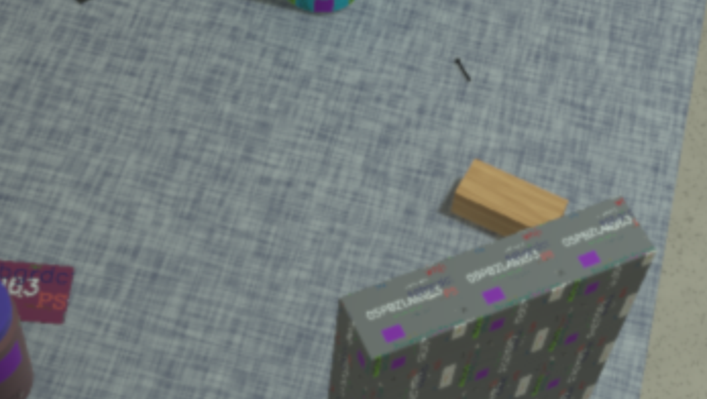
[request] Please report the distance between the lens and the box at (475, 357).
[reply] 938 mm.
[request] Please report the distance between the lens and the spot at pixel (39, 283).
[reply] 1201 mm.
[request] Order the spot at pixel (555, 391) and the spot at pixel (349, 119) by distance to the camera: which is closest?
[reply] The spot at pixel (555, 391).
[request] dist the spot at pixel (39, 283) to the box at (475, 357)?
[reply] 424 mm.
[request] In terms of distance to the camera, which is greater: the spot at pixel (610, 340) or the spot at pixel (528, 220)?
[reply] The spot at pixel (528, 220).
